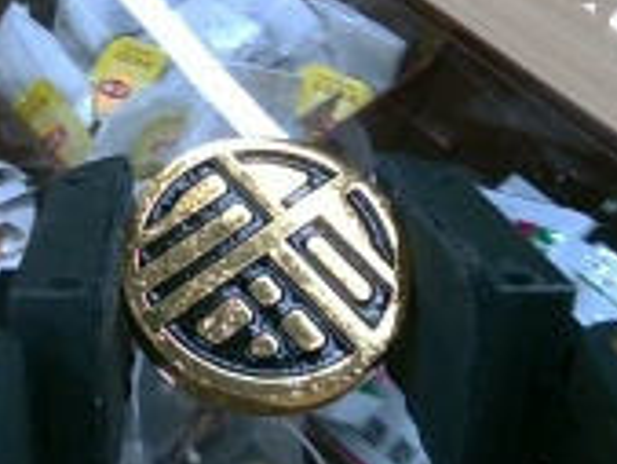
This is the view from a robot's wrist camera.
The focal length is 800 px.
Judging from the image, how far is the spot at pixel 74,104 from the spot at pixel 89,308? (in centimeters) About 19.7 cm.
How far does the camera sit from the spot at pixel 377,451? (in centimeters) It's 21.5 cm away.
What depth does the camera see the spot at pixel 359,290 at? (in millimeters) It's about 88 mm away.
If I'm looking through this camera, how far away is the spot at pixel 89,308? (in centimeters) That's 7.0 cm.
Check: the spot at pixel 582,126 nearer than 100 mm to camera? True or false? False
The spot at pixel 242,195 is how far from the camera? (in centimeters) About 9.3 cm.
